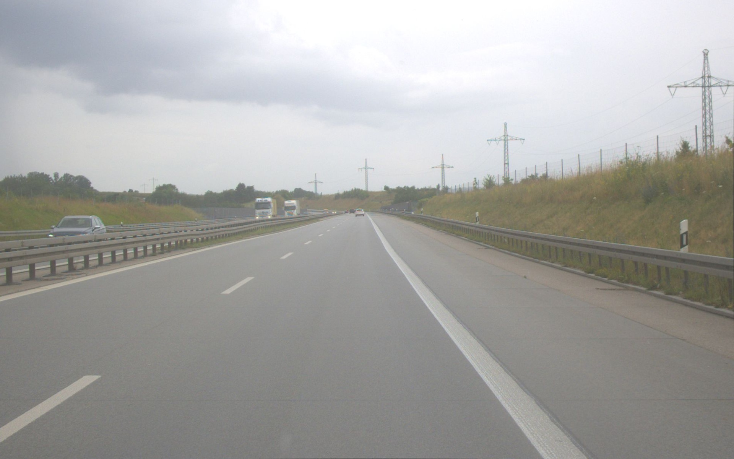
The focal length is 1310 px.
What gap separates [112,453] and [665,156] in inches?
1475

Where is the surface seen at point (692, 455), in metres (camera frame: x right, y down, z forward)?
(2.05, 1.43, 8.19)

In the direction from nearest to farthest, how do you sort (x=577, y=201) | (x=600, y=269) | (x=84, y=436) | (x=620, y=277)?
(x=84, y=436) < (x=620, y=277) < (x=600, y=269) < (x=577, y=201)

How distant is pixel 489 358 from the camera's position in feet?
44.3

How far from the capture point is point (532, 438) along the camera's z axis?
878 cm

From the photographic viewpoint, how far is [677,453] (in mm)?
8284

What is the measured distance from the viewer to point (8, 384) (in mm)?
11367

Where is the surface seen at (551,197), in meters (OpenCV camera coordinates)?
(9.15, -1.34, 64.29)

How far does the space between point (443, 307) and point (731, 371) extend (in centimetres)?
831

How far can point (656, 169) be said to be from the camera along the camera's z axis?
4248cm

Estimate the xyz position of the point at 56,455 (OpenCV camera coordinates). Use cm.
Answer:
(-192, 142, 813)

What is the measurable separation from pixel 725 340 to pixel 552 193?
48997mm

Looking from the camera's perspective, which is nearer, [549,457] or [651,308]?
[549,457]

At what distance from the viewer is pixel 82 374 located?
1205 cm

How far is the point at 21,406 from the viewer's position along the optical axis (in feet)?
33.0

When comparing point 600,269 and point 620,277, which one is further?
point 600,269

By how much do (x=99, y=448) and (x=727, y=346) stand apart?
8688mm

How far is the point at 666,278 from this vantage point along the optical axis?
2582 cm

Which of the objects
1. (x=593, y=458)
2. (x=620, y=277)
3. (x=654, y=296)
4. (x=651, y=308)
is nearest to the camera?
(x=593, y=458)

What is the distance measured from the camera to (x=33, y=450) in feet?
27.2

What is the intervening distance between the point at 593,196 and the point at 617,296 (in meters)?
28.7

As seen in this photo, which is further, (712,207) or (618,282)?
(712,207)

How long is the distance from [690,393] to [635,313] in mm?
8363
